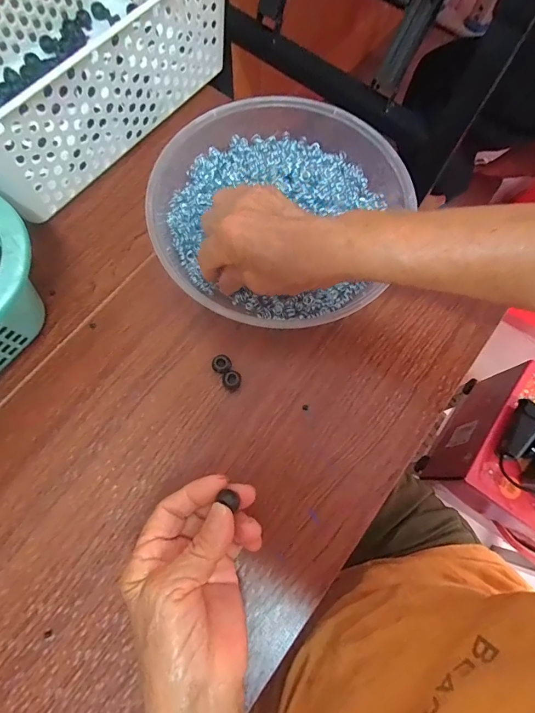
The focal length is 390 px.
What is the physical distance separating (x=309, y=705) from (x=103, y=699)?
141 millimetres

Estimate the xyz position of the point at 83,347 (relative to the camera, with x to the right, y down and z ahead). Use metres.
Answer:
(-0.157, -0.008, 0.335)

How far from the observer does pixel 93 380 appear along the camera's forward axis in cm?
32.7

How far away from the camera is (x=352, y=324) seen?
347 mm

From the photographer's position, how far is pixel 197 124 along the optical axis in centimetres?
36.3

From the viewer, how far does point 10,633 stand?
272 mm

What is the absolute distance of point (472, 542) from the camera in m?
0.415

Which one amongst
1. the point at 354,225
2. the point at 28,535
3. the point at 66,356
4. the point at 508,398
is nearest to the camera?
the point at 354,225

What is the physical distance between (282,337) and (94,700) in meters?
0.288

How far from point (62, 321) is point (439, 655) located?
370 mm

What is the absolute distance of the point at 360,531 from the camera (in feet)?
0.986

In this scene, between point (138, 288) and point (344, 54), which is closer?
point (138, 288)

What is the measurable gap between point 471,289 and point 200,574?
236 mm

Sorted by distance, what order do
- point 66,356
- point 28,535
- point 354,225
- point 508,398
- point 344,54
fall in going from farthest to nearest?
point 344,54, point 508,398, point 66,356, point 28,535, point 354,225

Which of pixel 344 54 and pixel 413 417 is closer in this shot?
pixel 413 417

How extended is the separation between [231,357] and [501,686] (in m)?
0.260

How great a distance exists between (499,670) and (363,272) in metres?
0.232

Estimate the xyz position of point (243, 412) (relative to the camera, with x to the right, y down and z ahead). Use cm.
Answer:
(-1.9, 4.5, 31.9)

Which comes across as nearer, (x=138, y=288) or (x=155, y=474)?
(x=155, y=474)

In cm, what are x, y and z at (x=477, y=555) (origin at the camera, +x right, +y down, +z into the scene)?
(20.9, 19.8, 39.2)

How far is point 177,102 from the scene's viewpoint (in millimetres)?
406

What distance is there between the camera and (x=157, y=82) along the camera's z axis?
368 mm

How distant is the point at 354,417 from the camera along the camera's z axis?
1.071 ft
